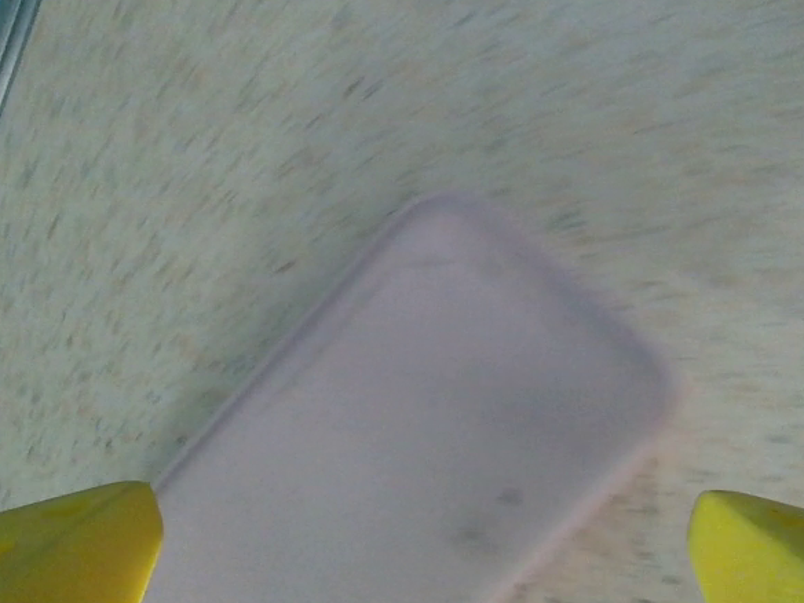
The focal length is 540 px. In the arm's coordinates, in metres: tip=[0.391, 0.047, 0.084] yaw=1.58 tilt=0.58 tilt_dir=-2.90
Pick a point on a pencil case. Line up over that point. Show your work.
Pencil case: at (428, 446)
Spot straight below the gripper: (459, 454)
Gap right in the image ≈ -0.010 m
Gap up in the image ≈ 0.002 m
Image right, in the arm's axes = (cos(yaw), sin(yaw)) = (cos(1.58), sin(1.58)) = (-0.009, 1.000)
Image up, in the arm's axes = (-sin(yaw), cos(yaw)) = (-1.000, -0.009)
Move = gap right × image right + gap up × image up = -0.010 × (-0.009, 1.000) + 0.002 × (-1.000, -0.009) = (-0.002, -0.010) m
Target = tip + move = (0.391, 0.047) + (-0.002, -0.010) = (0.389, 0.037) m
Length of the move = √((-0.002)² + (-0.010)²) = 0.010 m
Lined up before moving (within 0.02 m)? 0.010 < 0.02, so yes
